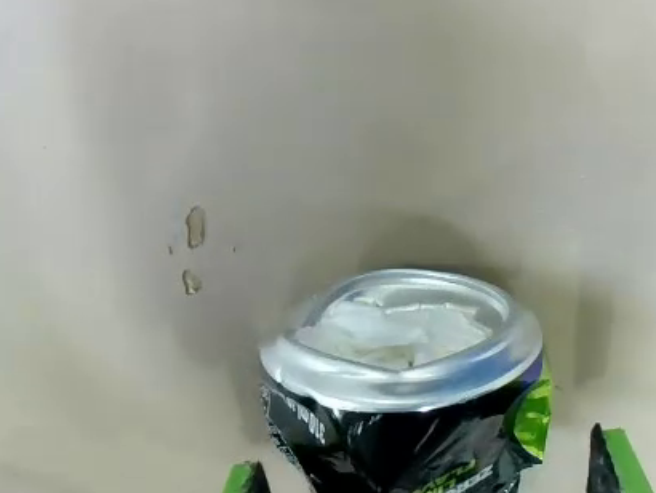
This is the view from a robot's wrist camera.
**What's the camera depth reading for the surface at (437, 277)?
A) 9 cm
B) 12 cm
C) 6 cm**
B)

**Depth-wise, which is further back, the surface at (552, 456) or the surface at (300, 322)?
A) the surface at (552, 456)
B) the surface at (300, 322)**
A)

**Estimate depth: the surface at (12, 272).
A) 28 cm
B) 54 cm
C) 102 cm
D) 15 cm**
D)

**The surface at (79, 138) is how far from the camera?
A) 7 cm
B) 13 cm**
B)

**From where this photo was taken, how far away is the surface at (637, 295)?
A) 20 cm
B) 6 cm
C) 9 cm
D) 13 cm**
D)

